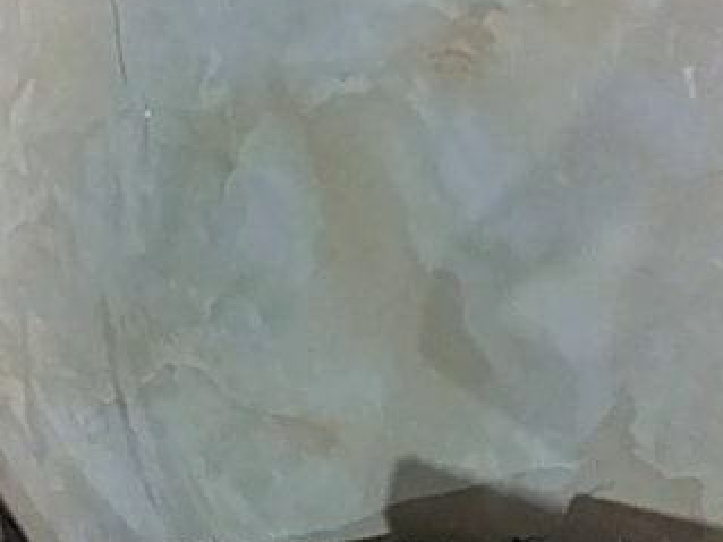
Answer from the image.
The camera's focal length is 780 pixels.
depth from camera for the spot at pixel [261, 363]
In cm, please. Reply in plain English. It's 14.6 centimeters away.
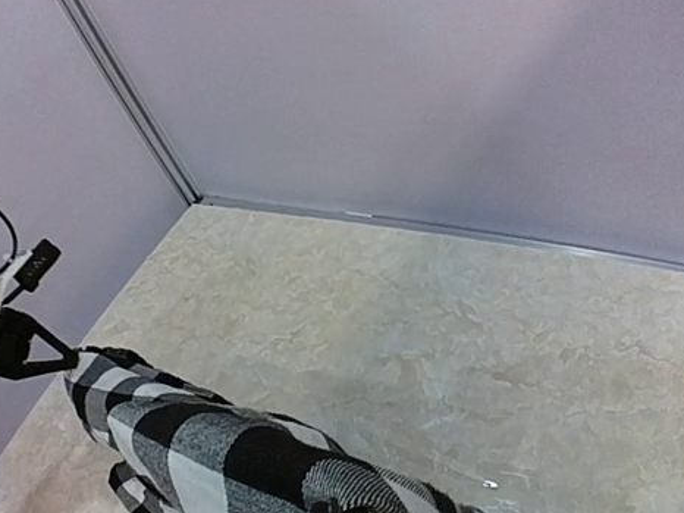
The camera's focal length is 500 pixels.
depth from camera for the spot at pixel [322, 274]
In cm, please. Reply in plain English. It's 69.4 centimeters away.
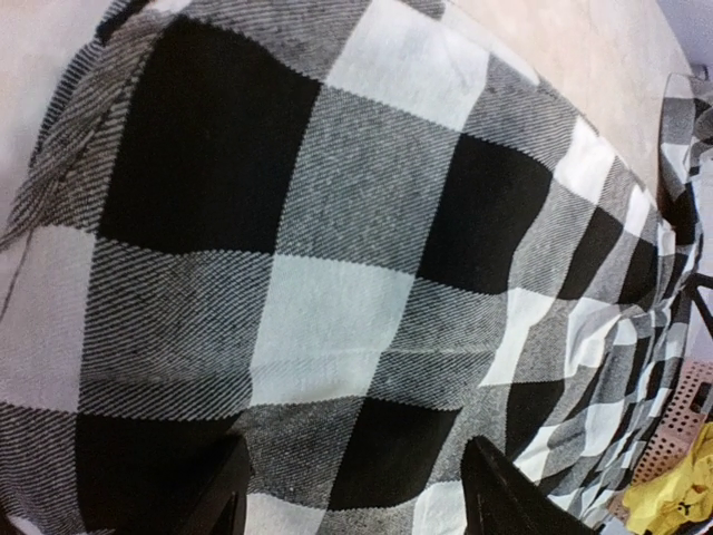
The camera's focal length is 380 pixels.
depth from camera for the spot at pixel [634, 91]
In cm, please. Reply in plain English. It's 16.7 centimeters away.
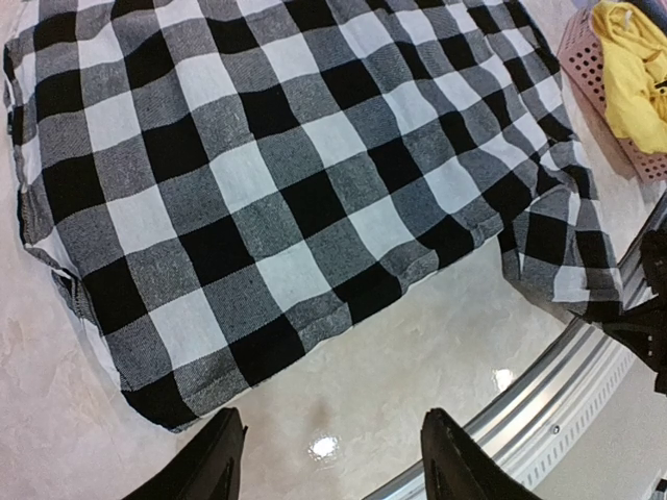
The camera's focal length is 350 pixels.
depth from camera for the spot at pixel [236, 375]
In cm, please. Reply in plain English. It's 19.3 centimeters away.
